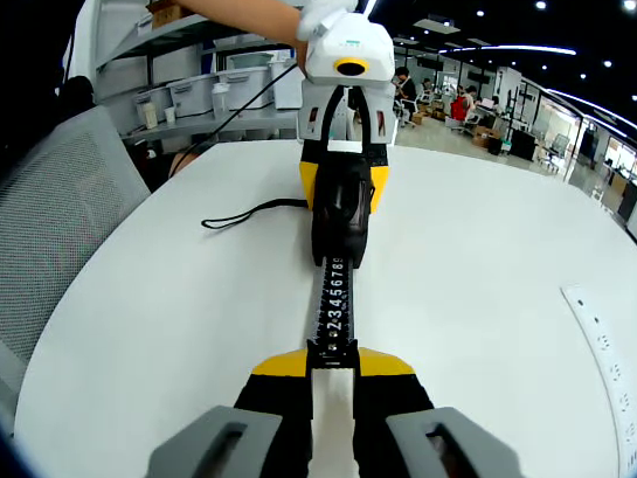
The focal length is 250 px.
what's the real distance pixel (265, 221) to pixel (233, 228)
Reply in plain English. About 0.038 metres apart.
Tell me the distance from the viewpoint to pixel (143, 247). Reply in plain English. It's about 0.234 metres away.
In this image, is pixel (233, 228) over 0.6 metres away from the camera? Answer yes or no. no
I need to know which is nearer the camera, pixel (366, 298) or pixel (251, 157). Reply in plain English. Pixel (366, 298) is the nearer one.
Pixel (265, 221) vs pixel (368, 289), which is nearer the lens? Reply in plain English. Going with pixel (368, 289).
What's the distance from my viewpoint to pixel (528, 101)? Reply in plain English. That's 3.601 metres.
What is the true 3D distance from pixel (143, 247) to pixel (251, 157)? Reply in plain English. About 0.283 metres, straight-line.
